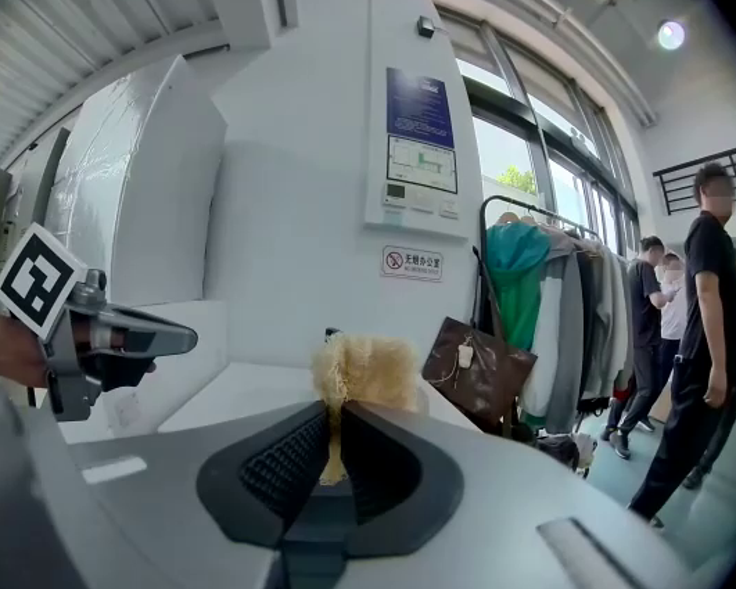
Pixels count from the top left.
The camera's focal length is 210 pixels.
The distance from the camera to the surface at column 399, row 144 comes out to 74.4 cm.
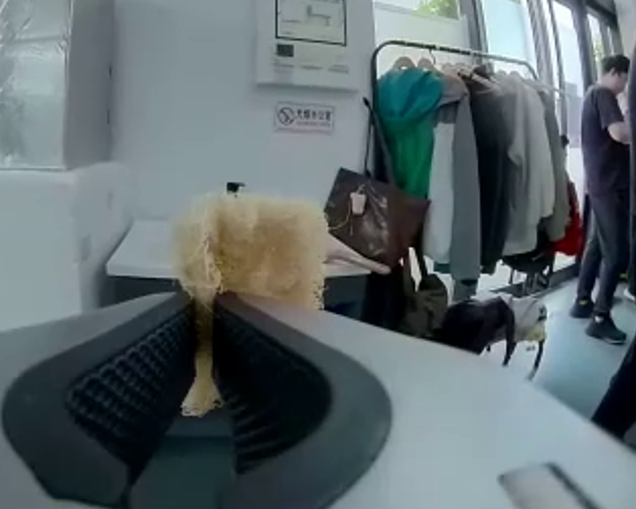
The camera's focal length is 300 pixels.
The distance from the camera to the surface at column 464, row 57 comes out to 136.0 cm.
